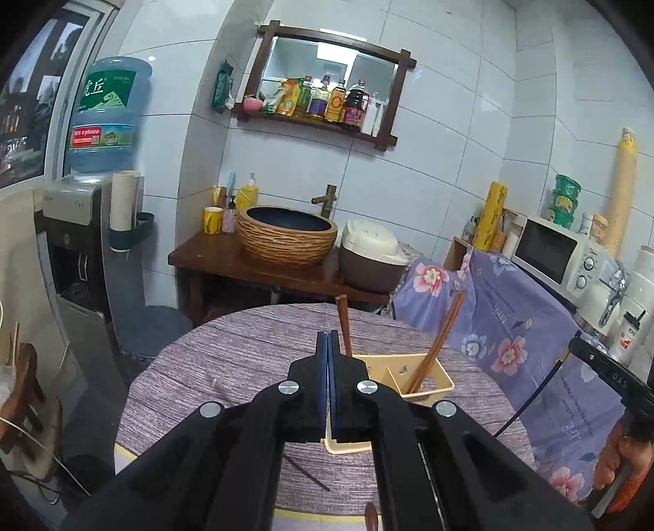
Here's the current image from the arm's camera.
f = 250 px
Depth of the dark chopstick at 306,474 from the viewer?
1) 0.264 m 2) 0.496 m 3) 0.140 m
1) 0.264 m
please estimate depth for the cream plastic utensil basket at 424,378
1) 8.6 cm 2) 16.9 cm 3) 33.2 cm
3) 33.2 cm
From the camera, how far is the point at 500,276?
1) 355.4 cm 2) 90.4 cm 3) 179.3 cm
2) 90.4 cm
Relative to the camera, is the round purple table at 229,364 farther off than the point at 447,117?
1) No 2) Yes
1) No
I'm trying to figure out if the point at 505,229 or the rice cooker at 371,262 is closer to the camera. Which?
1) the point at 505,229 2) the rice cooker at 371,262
2) the rice cooker at 371,262
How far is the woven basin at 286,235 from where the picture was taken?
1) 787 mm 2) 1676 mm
1) 787 mm
